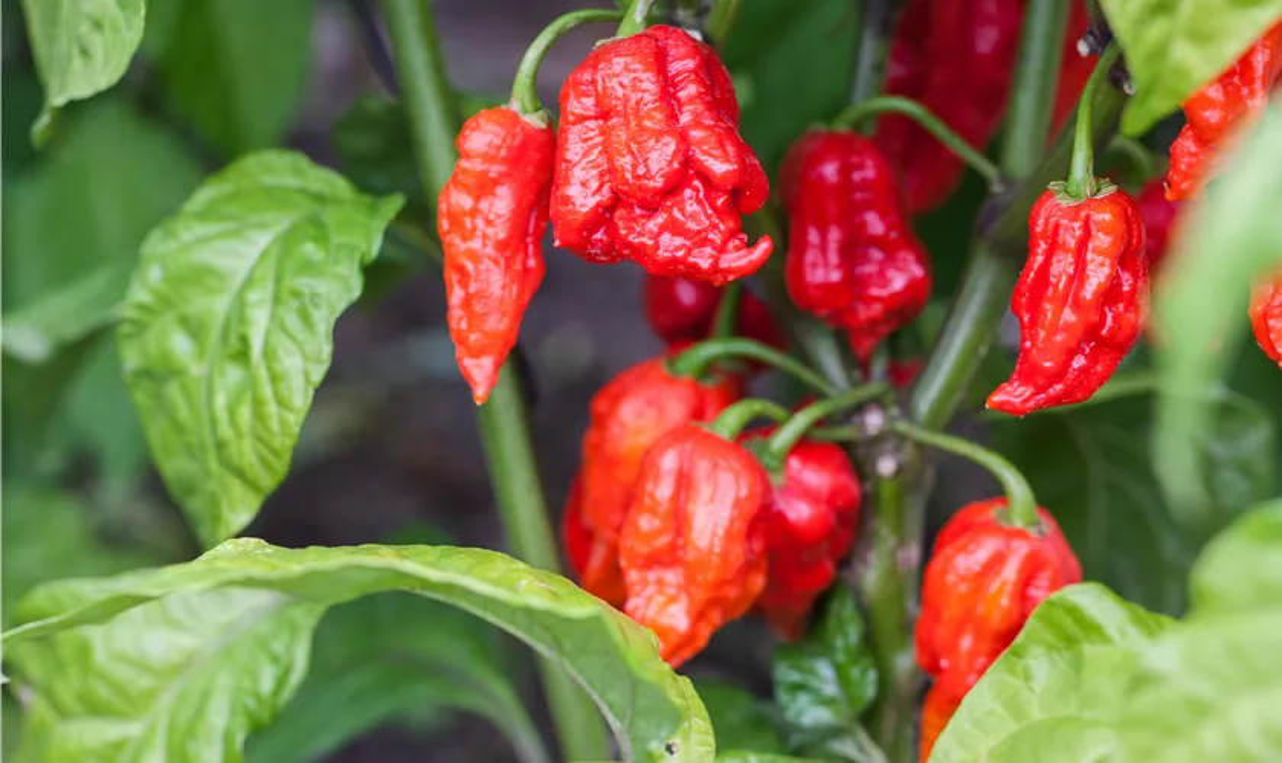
The distance of the red chili pepper near (495, 238) from the green pepper stem near (751, 351) is about 6.2 cm.
Looking through the camera, the red chili pepper near (495, 238) is about 36.7 cm away.
In camera coordinates, the green pepper stem near (751, 351) has a depth of 39.8 cm.
Measured from the camera, the surface at (307, 316) is 38.5 cm away.
Checking the surface at (1272, 78) against the surface at (750, 540), the farther from the camera turns out to be the surface at (750, 540).
